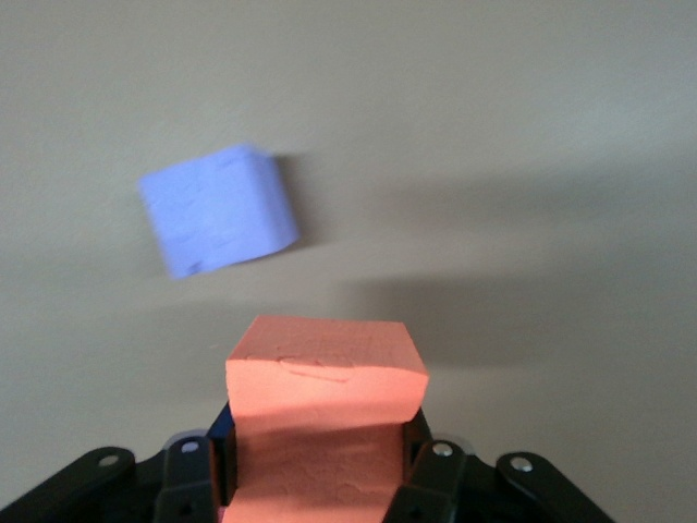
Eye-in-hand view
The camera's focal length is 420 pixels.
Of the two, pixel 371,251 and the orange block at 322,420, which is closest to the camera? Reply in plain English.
The orange block at 322,420 is the nearer one.

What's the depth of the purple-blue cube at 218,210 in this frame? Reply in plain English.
9.0 in from the camera.

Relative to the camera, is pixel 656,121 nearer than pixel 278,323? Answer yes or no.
no

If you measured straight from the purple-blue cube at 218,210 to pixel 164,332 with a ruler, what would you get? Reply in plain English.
About 4.8 in, straight-line.

